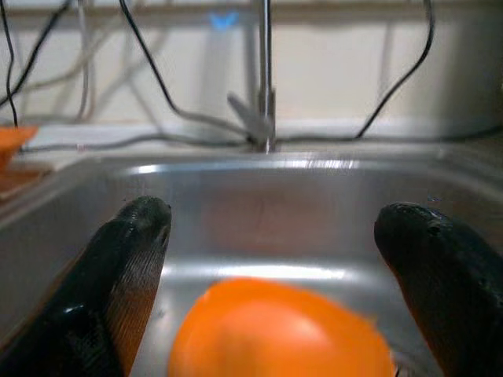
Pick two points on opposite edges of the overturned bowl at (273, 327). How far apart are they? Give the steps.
Actual size ≈ 22.7 cm
Edges: (180, 327), (375, 327)
Size in the image = 375 − 180 = 195 px
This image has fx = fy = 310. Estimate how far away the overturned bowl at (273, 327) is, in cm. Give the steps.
Depth = focal length × actual size ÷ size in the image = 310 × 22.7 ÷ 195 = 36.1 cm
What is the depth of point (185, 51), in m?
0.473
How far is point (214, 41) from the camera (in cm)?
46.8
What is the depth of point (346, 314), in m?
0.380
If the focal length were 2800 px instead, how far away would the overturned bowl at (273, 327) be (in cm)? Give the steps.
Depth = focal length × actual size ÷ size in the image = 2800 × 22.7 ÷ 195 = 325.9 cm
